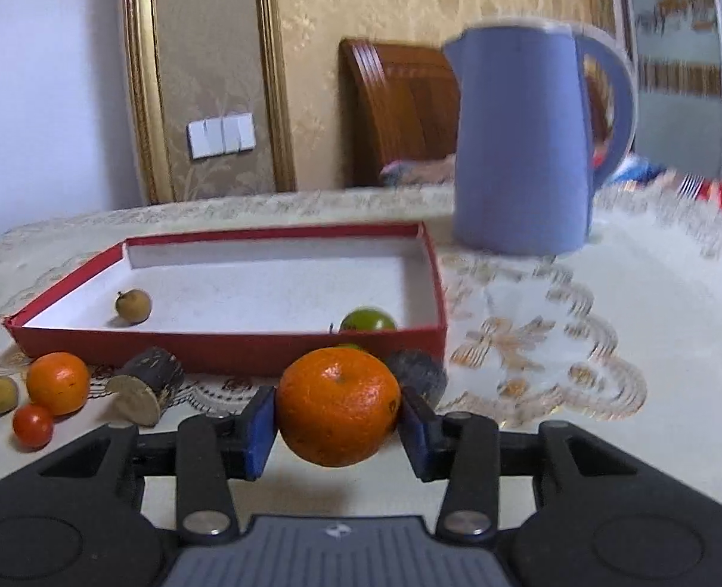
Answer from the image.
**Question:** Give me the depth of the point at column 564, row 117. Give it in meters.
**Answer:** 0.373 m or so.

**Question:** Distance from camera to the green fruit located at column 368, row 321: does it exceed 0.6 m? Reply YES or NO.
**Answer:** NO

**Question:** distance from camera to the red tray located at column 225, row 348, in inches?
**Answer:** The depth is 9.8 in.

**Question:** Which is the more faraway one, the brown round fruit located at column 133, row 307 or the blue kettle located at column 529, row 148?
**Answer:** My answer is the blue kettle.

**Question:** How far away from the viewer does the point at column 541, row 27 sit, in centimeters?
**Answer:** Roughly 34.0 cm from the viewpoint.

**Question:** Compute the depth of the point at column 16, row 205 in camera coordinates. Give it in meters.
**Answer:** Roughly 0.836 m from the viewpoint.

